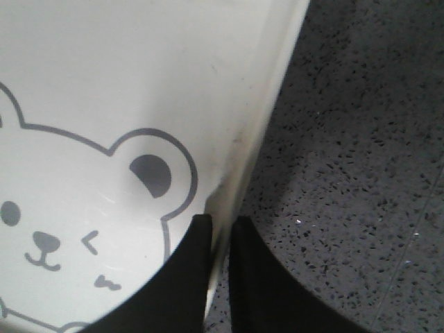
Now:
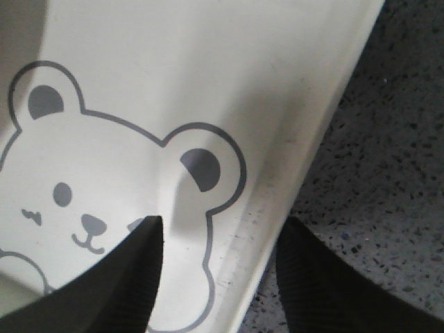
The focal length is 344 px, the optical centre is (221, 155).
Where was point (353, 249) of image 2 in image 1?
[305, 234]
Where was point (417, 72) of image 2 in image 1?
[337, 106]
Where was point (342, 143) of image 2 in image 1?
[292, 156]
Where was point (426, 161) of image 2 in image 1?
[349, 167]
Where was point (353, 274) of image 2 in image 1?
on the gripper
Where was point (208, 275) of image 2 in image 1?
hidden
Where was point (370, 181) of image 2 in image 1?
[312, 182]
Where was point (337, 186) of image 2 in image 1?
[290, 187]
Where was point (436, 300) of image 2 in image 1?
[367, 270]
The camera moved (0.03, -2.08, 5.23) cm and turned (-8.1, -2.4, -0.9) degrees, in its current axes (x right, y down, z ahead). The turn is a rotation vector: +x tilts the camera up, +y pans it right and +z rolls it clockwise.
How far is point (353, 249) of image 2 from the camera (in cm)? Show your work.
In image 1: (305, 234)
Lens distortion: small
Corrected for the turn = (305, 234) rotated by (8.1, 2.4, 0.9) degrees = (318, 186)
Parallax in y = 186 - 249 = -63 px
Pixels from centre = 186 - 155 = 31 px
Depth = (focal length · move down - pixels from centre · move ahead) / parallax = (344 · (-2.08) - 31 · 5.23) / (-63) = (-715.52 - 162.13) / (-63) = -877.65 / (-63) = 13.9 cm
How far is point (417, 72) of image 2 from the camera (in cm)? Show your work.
In image 1: (337, 106)
Lens distortion: small
Corrected for the turn = (337, 106) rotated by (8.1, 2.4, 0.9) degrees = (358, 56)
Parallax in x = 358 - 417 = -59 px
Pixels from centre = 358 - 221 = 137 px
Depth = (focal length · move right - pixels from centre · move ahead) / parallax = (344 · 0.03 - 137 · 5.23) / (-59) = (10.32 - 716.51) / (-59) = -706.19 / (-59) = 12.0 cm
